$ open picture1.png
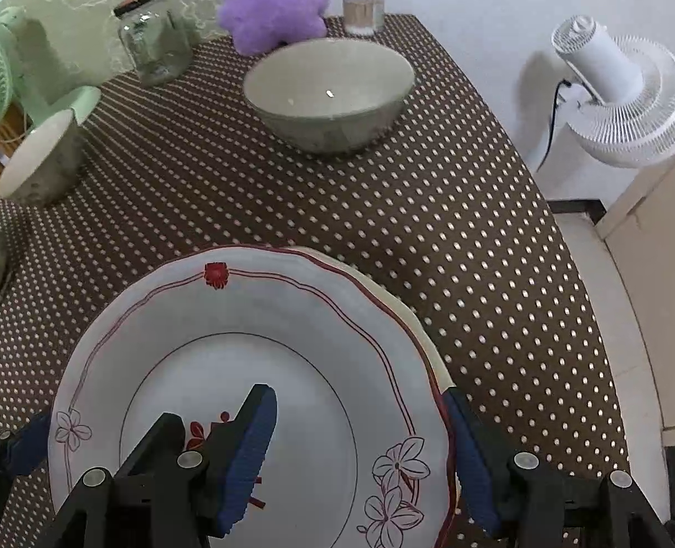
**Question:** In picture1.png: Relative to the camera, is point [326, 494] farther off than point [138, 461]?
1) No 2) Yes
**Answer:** 2)

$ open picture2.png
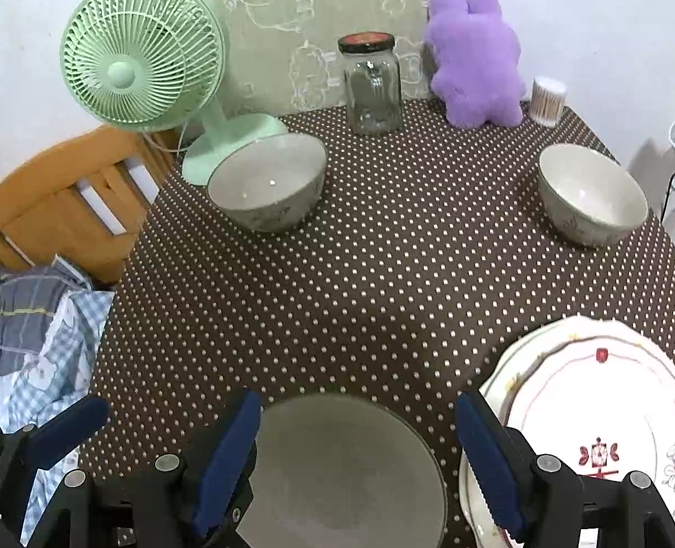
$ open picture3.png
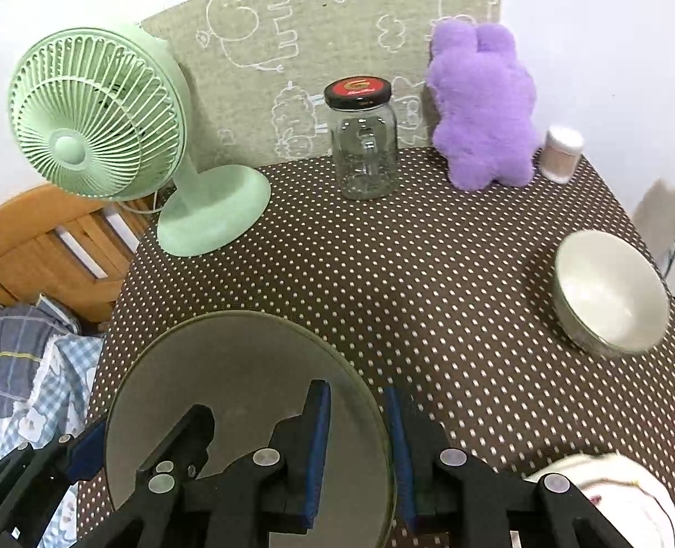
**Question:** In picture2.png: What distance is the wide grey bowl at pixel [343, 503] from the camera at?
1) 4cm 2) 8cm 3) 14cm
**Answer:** 3)

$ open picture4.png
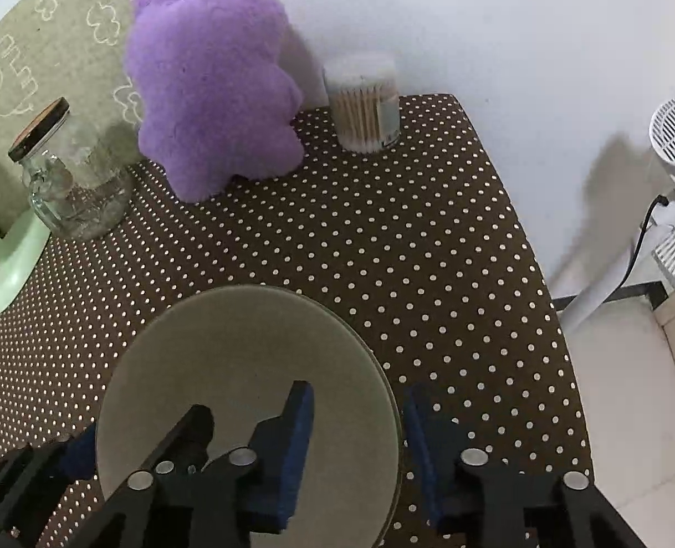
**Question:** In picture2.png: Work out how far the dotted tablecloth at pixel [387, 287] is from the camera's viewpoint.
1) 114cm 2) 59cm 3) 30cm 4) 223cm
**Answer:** 3)

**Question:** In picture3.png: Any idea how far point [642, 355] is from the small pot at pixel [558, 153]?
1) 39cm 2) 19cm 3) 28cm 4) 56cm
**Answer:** 3)

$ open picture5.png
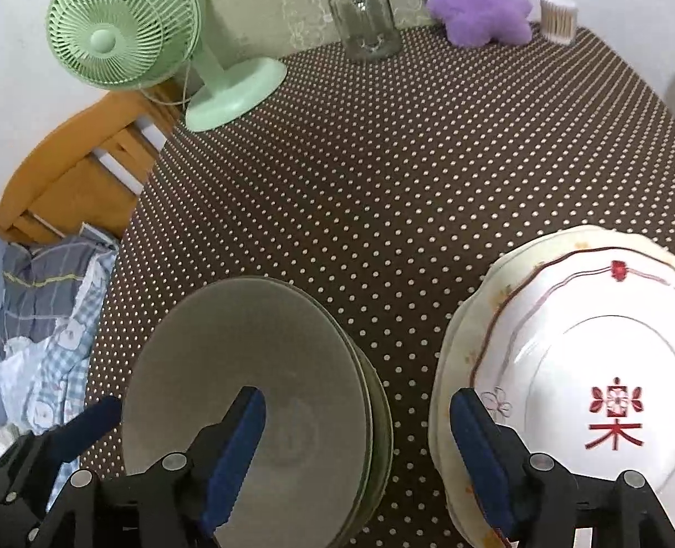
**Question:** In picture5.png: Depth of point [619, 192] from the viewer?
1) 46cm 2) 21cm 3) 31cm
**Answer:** 2)

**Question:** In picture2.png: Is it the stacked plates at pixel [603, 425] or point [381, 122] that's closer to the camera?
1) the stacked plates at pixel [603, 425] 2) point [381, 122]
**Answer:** 1)

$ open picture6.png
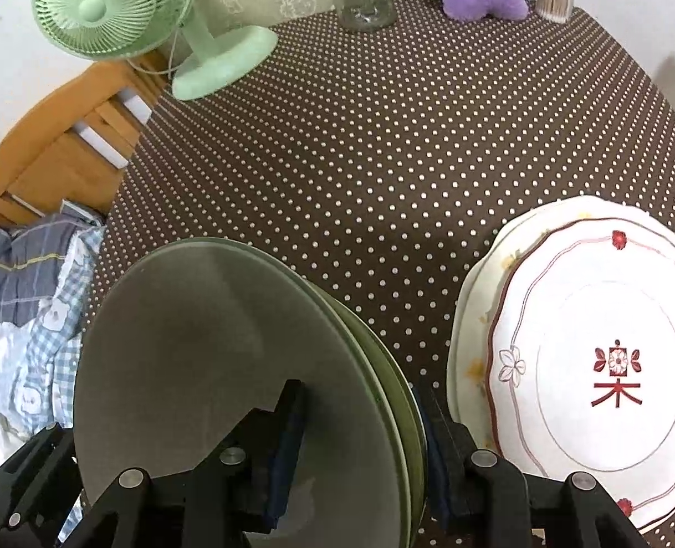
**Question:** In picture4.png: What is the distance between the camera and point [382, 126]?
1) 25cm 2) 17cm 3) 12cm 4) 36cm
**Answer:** 1)

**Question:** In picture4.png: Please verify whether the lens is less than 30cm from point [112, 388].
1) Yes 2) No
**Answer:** 1)

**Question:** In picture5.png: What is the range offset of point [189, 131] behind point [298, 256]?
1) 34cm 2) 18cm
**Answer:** 2)

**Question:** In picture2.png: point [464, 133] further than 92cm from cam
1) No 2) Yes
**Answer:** 1)

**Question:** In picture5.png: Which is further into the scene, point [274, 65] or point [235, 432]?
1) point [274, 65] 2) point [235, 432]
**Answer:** 1)

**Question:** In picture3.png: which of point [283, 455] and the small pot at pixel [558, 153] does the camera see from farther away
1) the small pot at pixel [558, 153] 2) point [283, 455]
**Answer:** 1)

